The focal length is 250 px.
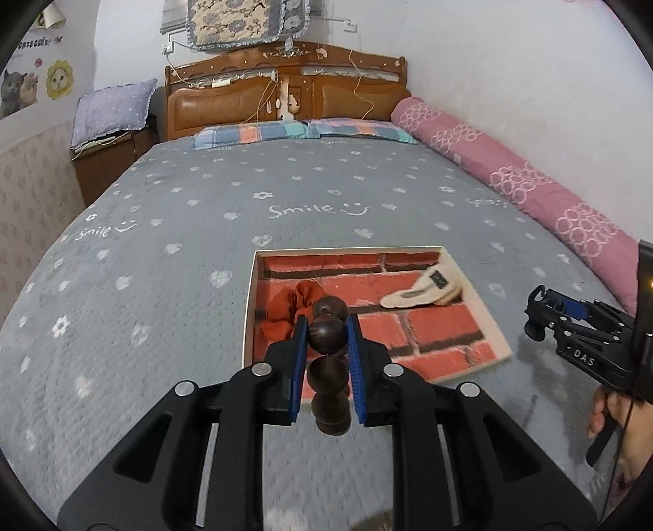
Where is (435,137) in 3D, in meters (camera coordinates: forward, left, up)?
(1.175, -0.598, 0.671)

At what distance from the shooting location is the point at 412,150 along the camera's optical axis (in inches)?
46.70

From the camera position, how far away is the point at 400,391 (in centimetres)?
6.3

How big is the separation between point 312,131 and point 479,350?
4.203 ft

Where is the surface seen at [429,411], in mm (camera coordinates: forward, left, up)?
(53, -27, -39)

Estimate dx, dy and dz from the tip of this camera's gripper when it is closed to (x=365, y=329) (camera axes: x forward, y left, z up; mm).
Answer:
(188, -51, -56)

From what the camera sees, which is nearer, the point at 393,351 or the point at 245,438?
the point at 245,438

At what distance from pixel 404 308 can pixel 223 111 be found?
161.0 cm

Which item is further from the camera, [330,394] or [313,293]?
[313,293]

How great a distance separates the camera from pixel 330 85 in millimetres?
1432

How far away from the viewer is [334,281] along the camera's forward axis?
15.23 inches

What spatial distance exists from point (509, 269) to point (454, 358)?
28.2 cm

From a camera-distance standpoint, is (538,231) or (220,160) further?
(220,160)

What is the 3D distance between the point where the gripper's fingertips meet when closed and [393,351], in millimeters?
198

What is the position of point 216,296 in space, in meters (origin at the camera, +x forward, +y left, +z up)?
(0.350, 0.164, -0.054)

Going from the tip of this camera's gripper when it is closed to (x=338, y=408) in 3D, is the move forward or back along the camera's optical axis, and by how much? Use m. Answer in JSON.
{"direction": "back", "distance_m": 0.025}

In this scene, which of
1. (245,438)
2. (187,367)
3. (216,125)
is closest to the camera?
(245,438)

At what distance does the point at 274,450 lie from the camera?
0.631 feet

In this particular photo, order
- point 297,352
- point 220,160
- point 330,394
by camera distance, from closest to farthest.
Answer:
1. point 297,352
2. point 330,394
3. point 220,160

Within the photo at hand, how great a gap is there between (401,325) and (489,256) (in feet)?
0.996

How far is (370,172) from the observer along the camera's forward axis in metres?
0.836

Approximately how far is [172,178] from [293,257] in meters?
0.679

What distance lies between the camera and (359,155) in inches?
39.43

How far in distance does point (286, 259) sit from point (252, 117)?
4.620ft

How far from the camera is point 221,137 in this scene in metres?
1.109

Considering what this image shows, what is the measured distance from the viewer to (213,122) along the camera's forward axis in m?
1.340

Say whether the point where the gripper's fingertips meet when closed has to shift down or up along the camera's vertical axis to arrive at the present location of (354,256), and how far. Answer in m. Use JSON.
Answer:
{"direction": "up", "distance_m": 0.040}
